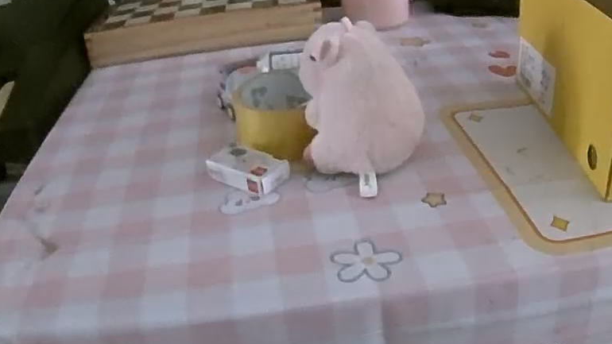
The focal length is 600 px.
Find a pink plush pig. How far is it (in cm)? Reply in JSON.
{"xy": [363, 105], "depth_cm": 38.8}
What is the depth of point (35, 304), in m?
0.32
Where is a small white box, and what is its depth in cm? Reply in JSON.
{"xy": [249, 170], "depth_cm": 40.7}
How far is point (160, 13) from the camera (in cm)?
67.2
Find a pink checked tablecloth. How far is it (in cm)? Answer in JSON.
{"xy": [259, 264], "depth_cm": 34.4}
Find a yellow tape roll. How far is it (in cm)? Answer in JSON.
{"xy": [271, 125], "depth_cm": 42.7}
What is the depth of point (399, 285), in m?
0.32
